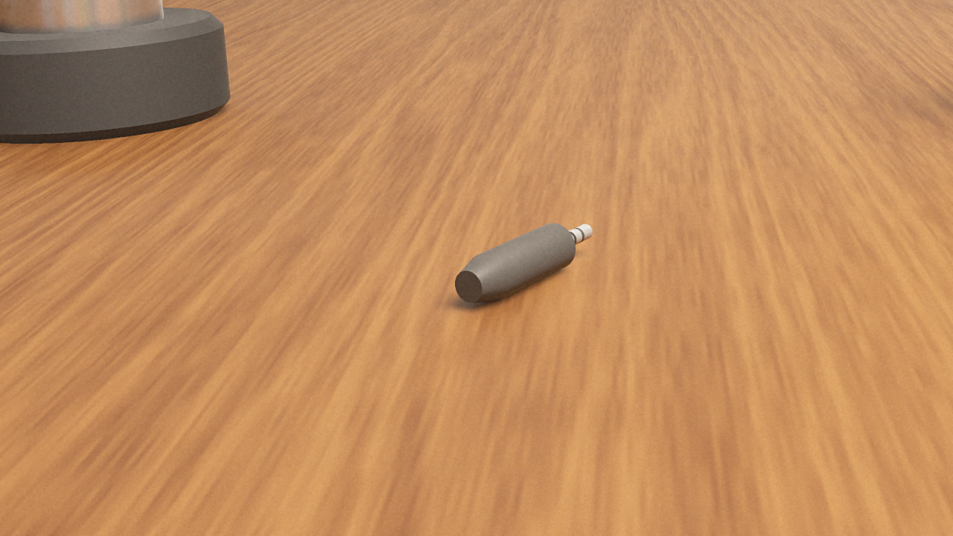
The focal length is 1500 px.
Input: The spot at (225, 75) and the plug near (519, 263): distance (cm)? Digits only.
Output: 27
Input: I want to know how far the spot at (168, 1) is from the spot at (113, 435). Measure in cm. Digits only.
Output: 76
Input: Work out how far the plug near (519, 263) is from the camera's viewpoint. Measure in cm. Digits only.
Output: 31
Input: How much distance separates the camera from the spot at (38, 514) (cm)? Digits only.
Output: 22
